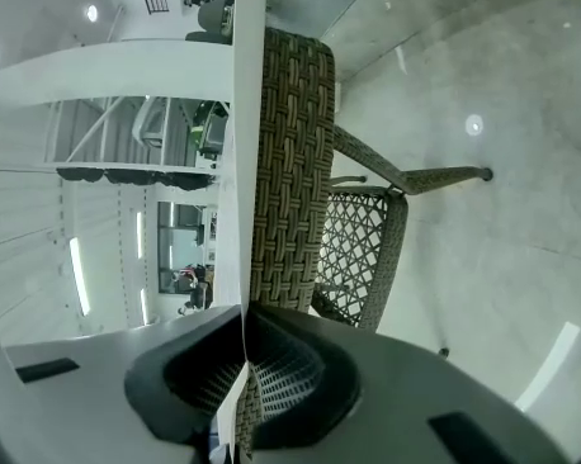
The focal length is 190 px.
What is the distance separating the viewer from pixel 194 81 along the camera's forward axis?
2.704ft

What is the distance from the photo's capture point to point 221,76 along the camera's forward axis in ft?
2.806

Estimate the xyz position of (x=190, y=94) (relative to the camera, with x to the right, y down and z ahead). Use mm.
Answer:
(-577, -853, 881)

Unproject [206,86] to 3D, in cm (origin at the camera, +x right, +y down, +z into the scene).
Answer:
(-46.9, -88.0, 87.3)

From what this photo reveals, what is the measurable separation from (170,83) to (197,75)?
0.572 ft

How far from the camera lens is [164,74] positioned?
2.376 ft

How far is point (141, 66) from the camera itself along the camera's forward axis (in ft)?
2.081

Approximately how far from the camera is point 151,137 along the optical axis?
3.179 feet

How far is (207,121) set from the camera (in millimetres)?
1019

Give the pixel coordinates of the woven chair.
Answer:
(294,179)

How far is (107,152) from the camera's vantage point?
2.844 feet

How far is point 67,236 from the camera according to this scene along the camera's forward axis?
1.758 m

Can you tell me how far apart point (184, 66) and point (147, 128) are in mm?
496
